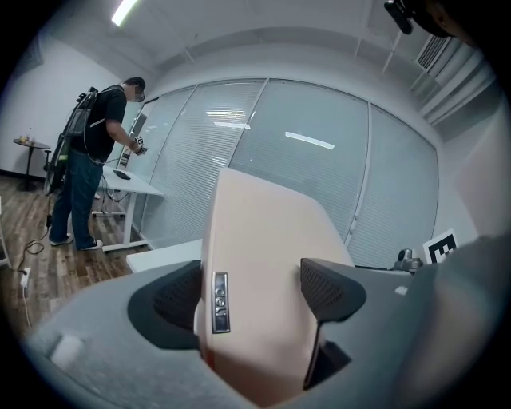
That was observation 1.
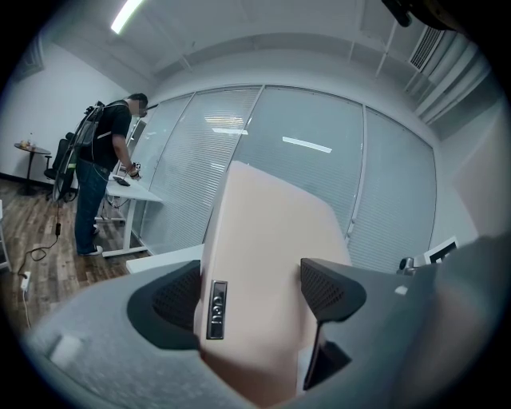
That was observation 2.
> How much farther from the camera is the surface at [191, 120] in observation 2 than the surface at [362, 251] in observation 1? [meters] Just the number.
0.582
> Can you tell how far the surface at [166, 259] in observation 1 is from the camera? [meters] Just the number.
0.343
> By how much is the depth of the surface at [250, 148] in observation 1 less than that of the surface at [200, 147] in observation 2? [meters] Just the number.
0.179
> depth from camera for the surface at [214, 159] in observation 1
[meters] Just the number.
1.072
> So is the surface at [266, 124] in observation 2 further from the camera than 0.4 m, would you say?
yes
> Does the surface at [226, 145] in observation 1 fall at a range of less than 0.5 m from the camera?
no
